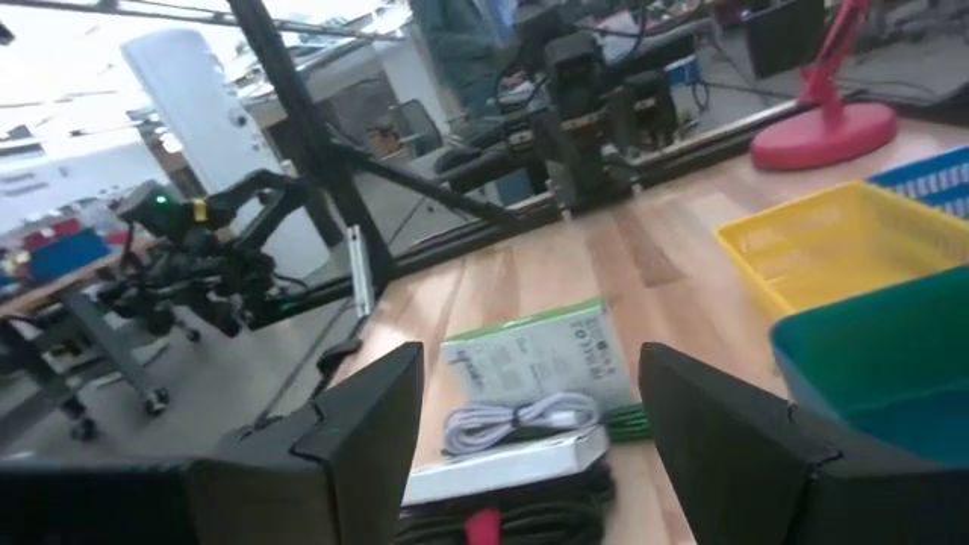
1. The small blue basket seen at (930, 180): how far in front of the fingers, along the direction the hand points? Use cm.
27.4
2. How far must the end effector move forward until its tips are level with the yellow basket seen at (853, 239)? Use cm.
27.0
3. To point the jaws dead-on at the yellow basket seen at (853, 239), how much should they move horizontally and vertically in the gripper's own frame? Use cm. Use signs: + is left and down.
(-27.4, 5.2)
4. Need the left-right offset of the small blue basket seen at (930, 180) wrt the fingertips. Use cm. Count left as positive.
-32.2
